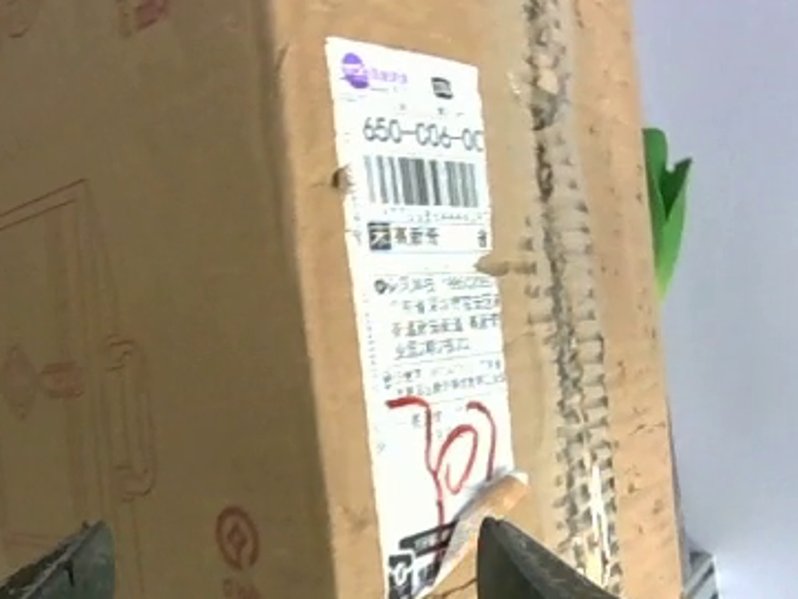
Query: is the white label near (412,160) on the left or right of the robot's hand in this shot?
(A) left (B) right
Result: (B) right
Query: in this photo, which way does the white label near (412,160) have to slide to end up at the box near (284,239): right or left?
(A) left (B) right
Result: (A) left
